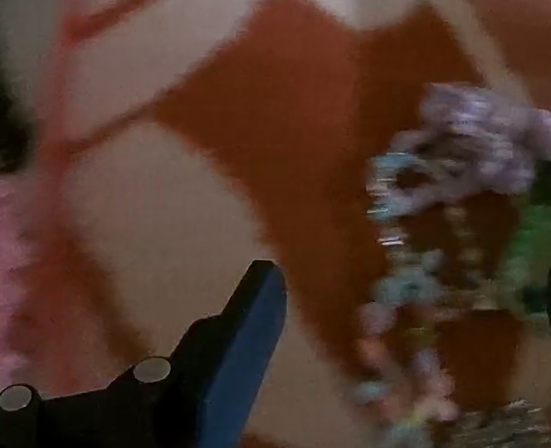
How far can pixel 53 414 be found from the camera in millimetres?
84

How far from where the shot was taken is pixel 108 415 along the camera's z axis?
0.254ft

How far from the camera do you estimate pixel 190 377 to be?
8.6 centimetres

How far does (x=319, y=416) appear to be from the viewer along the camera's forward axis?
0.188m

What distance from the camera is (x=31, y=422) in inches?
3.04

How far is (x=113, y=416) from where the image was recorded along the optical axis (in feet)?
0.253
